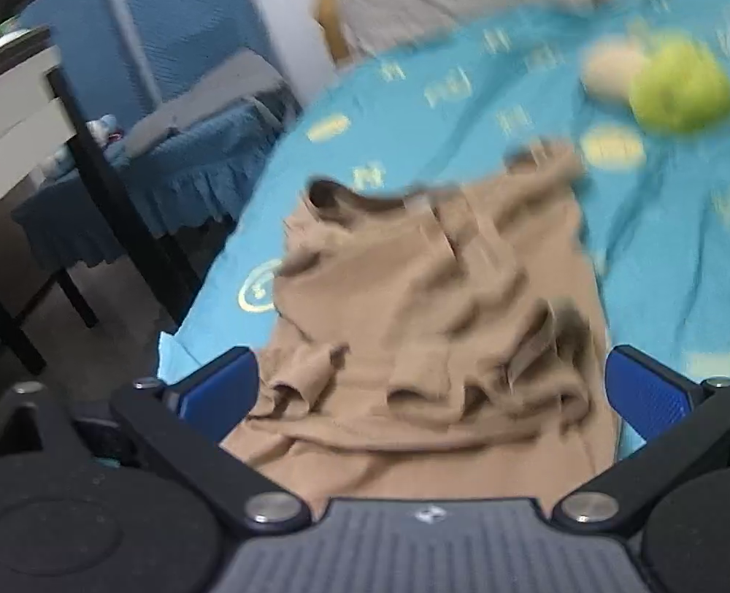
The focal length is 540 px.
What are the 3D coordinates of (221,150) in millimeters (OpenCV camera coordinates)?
(-307, -299, 1085)

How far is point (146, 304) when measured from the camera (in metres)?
1.456

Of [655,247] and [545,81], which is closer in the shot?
[655,247]

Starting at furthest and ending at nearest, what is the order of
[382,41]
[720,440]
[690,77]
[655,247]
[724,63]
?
1. [382,41]
2. [724,63]
3. [690,77]
4. [655,247]
5. [720,440]

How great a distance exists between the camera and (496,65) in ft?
2.461

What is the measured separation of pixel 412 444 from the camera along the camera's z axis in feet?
0.955

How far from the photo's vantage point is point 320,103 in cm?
90.0

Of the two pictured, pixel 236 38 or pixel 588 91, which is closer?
pixel 588 91

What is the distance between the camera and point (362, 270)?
442 mm

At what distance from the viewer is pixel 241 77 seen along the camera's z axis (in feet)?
4.002

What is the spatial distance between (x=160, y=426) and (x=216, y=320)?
0.462 metres

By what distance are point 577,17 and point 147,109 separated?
1.196 metres

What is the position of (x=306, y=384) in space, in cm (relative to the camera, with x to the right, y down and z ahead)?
(-3.8, 5.7, 34.4)

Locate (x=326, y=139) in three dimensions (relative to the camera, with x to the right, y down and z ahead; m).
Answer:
(-0.060, -0.234, 0.788)

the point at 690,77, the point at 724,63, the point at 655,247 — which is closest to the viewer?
the point at 655,247

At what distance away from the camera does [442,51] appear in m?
0.896

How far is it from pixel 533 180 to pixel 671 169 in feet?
0.485

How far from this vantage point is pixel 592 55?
0.563 metres

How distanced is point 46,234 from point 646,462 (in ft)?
4.904

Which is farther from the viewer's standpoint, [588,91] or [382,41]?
[382,41]

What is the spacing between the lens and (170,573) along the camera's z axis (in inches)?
1.92

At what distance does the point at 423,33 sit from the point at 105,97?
0.976m

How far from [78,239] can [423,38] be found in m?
0.982
